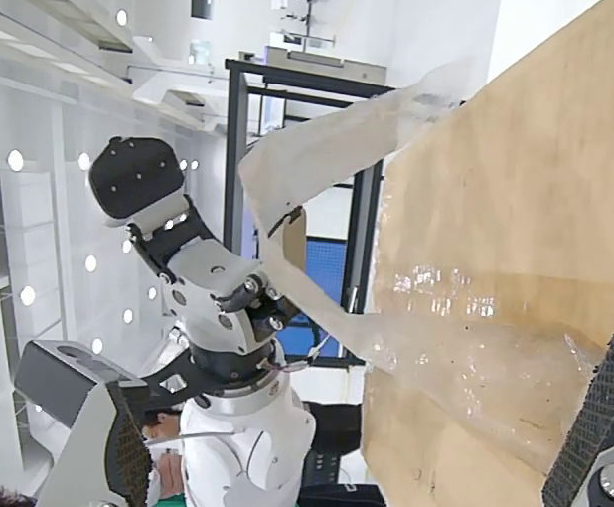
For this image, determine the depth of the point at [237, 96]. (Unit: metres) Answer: about 1.265m
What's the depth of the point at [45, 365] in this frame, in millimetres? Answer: about 277mm
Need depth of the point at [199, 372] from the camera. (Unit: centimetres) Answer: about 35.1cm
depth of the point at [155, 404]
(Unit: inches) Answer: about 12.5in
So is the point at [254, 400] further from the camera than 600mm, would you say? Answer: nope
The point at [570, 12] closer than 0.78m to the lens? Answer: yep
